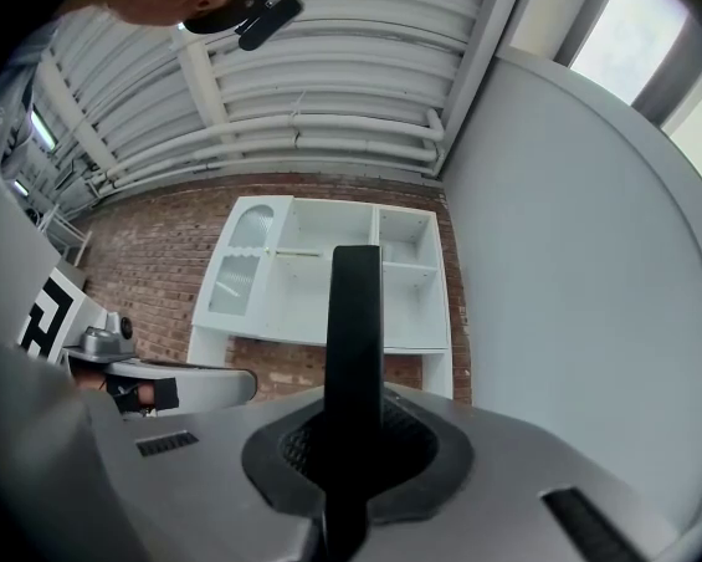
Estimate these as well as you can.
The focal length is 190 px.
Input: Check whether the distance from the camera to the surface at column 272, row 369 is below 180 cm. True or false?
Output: True
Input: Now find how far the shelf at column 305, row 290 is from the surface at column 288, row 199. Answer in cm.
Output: About 45.0 cm
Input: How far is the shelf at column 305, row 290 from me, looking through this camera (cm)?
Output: About 94.1 cm
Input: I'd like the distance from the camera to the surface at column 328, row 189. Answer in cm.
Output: About 132.1 cm
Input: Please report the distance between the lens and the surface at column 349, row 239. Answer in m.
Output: About 1.055 m
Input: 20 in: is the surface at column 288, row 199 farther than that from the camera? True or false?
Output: True
